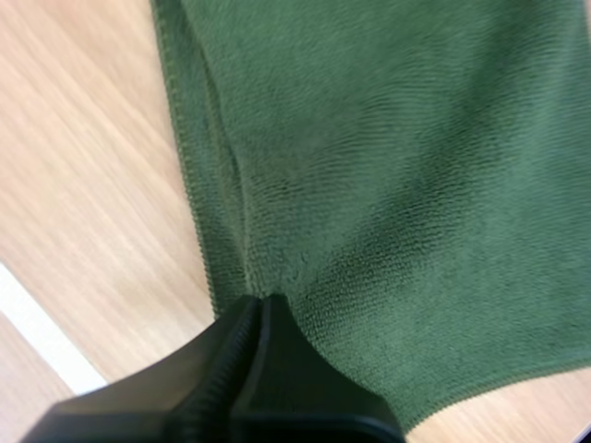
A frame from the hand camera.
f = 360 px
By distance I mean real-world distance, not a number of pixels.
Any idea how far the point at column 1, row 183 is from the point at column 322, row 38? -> 14.9 cm.
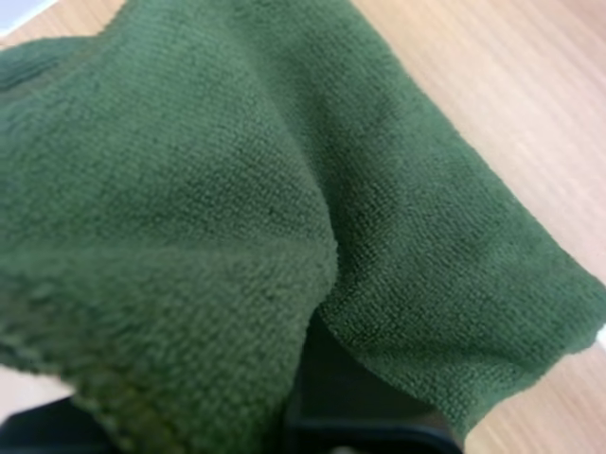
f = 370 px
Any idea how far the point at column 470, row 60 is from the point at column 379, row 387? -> 15.5 cm.
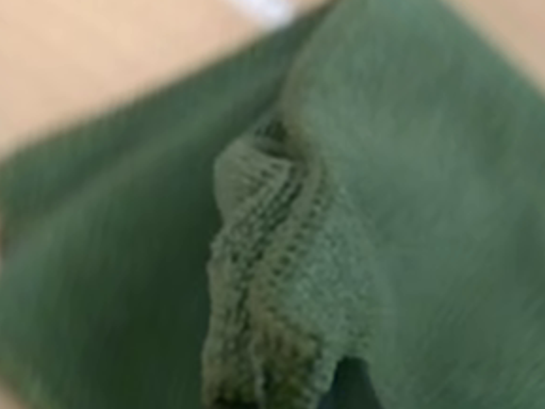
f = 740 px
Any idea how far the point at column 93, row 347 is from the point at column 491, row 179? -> 11.6 cm.
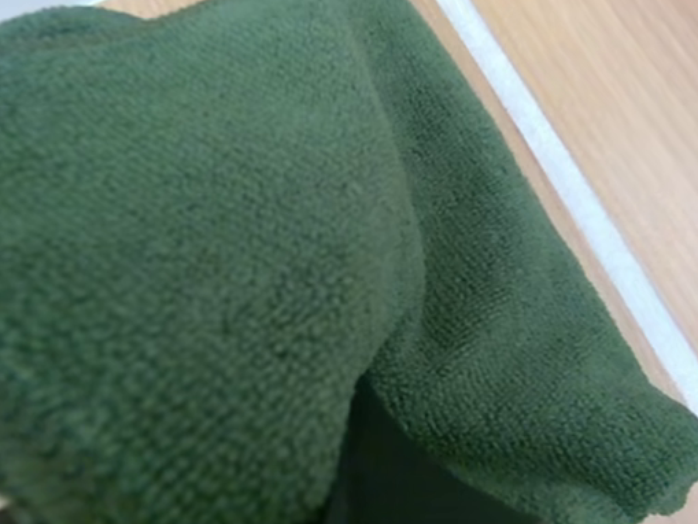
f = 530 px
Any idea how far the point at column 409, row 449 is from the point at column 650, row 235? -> 15.2 cm.
